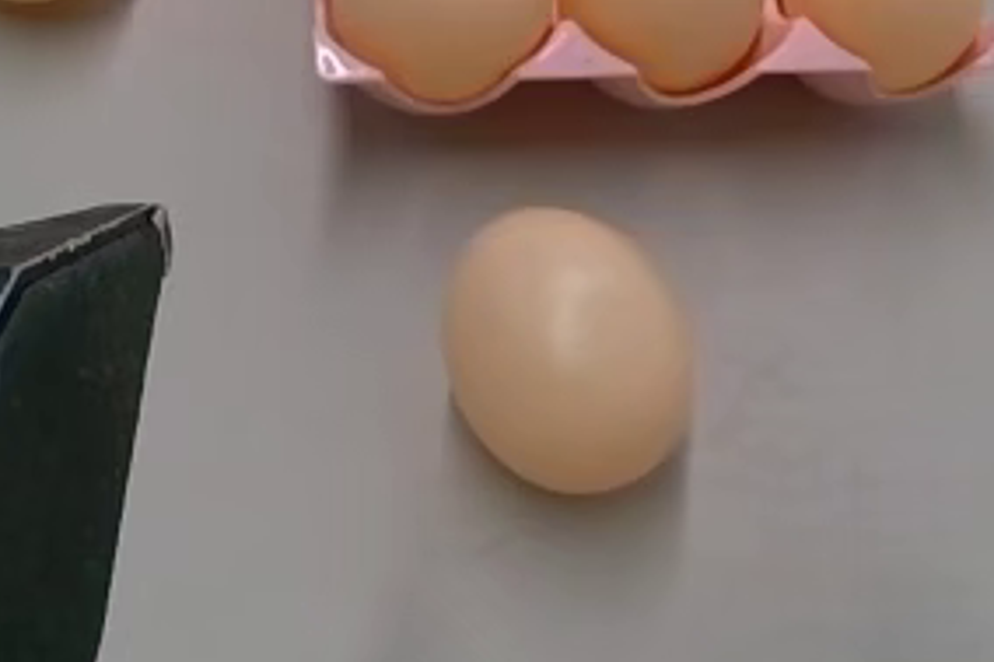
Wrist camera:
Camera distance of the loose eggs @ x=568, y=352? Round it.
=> Approx. 0.21 m.
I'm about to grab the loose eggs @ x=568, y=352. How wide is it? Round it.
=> Approx. 0.04 m.
